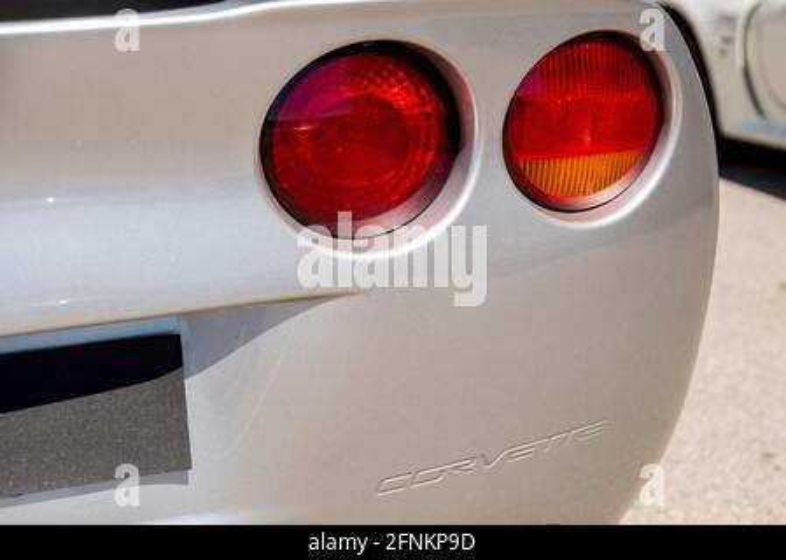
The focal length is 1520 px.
Q: I want to know how far the amber turn signal lens at (583, 123) is from the camera.
A: Roughly 47.0 in from the viewpoint.
Q: I want to know how far point (482, 249) is from the camera.
A: Roughly 46.0 in from the viewpoint.
Q: I want to know how far the red tail light lens at (361, 139) is from the camera.
A: Roughly 45.3 in from the viewpoint.
